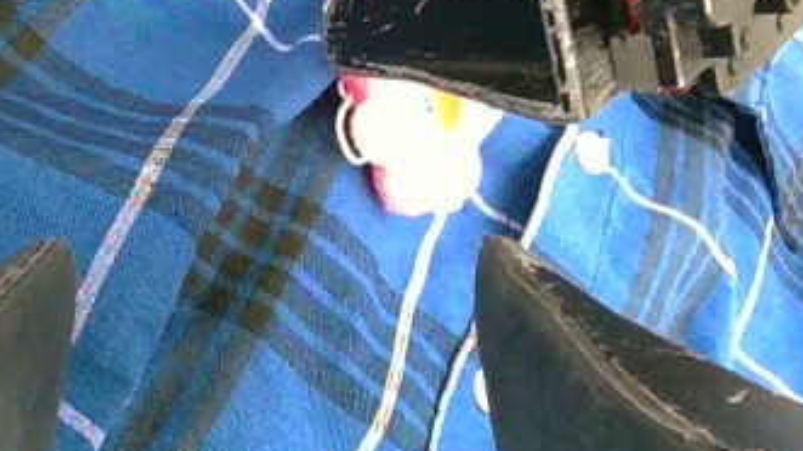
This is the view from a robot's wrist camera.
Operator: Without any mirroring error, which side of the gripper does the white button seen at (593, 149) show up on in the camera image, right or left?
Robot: right
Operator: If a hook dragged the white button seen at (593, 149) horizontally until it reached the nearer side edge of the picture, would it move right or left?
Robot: right
